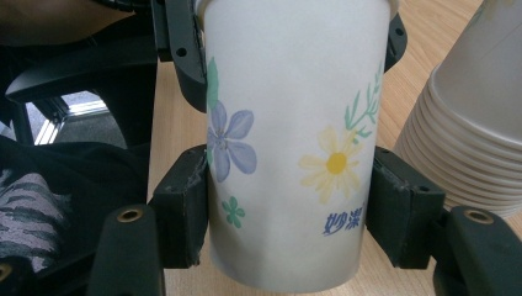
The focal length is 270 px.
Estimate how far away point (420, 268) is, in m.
0.07
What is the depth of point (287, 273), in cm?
7.6
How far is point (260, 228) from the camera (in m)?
0.07
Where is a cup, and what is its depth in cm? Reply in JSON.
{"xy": [288, 111], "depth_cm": 6.8}
